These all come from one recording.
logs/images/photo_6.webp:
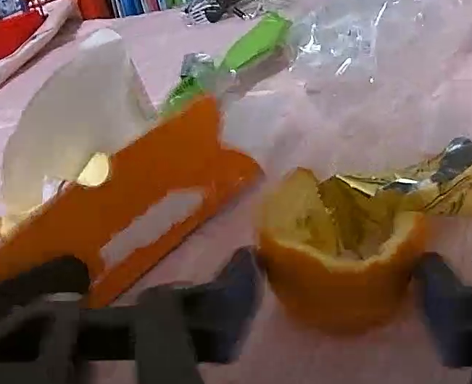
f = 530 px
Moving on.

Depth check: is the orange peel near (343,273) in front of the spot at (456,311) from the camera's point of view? no
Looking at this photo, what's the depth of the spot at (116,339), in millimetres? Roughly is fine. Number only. 88
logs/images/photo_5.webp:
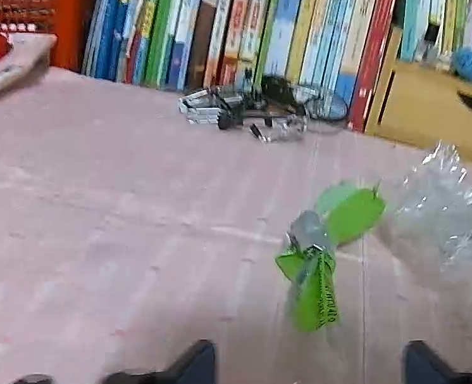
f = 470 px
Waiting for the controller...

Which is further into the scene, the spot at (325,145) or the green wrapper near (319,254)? spot at (325,145)
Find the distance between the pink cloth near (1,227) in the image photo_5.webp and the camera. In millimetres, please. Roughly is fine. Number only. 254
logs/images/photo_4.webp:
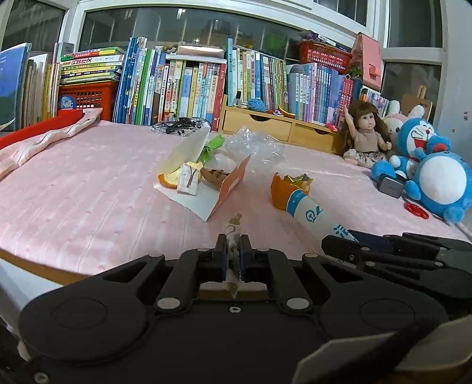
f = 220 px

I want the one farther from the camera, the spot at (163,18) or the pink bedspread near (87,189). spot at (163,18)
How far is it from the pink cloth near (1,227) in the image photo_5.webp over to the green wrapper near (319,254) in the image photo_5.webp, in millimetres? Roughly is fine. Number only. 183
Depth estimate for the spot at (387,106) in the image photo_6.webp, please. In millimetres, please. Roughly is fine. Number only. 277
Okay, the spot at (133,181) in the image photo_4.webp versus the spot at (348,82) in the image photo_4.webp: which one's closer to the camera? spot at (133,181) in the image photo_4.webp
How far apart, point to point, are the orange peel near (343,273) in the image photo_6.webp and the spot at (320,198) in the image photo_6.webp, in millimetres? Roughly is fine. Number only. 33
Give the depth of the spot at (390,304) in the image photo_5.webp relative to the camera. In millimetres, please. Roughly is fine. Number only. 242
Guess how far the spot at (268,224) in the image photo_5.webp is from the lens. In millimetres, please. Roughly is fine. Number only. 303
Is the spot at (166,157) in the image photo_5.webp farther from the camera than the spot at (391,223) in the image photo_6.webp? yes
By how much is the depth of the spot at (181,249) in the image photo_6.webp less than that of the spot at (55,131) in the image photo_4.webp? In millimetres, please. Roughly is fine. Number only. 125
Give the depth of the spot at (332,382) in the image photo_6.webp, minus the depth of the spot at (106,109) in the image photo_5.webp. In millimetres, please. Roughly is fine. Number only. -301
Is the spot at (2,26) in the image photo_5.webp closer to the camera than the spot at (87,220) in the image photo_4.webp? no
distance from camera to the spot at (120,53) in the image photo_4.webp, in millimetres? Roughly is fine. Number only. 551
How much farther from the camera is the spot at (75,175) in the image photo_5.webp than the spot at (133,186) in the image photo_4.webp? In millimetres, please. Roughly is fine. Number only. 48
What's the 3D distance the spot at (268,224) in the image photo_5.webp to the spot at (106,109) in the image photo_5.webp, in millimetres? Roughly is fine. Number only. 238
